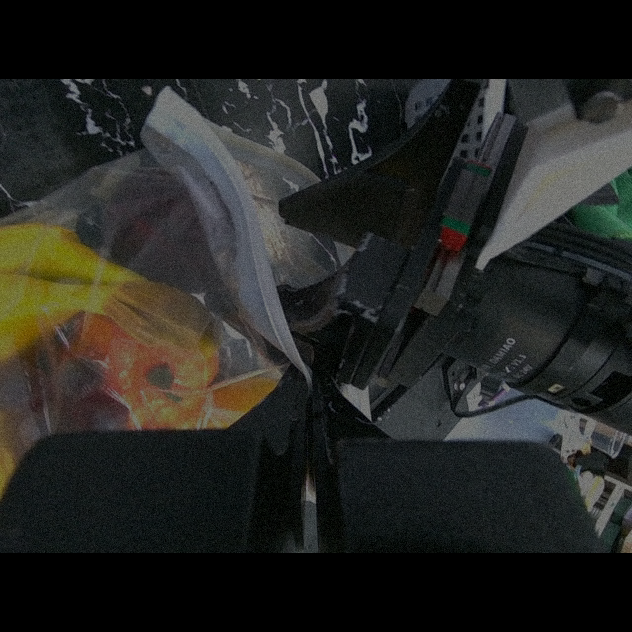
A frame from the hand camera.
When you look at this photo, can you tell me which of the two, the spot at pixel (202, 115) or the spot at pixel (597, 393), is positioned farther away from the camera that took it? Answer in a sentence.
I'd go with the spot at pixel (202, 115).
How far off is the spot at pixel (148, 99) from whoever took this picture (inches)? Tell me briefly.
8.3 inches or so.
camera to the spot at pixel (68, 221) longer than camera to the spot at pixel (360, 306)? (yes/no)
Yes
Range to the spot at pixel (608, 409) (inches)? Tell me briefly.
Close to 5.1 inches.
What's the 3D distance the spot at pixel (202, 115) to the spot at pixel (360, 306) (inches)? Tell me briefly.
7.8 inches
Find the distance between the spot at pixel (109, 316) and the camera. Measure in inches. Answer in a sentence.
The depth is 7.9 inches.
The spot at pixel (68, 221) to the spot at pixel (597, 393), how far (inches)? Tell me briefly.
Best guess: 9.8 inches.
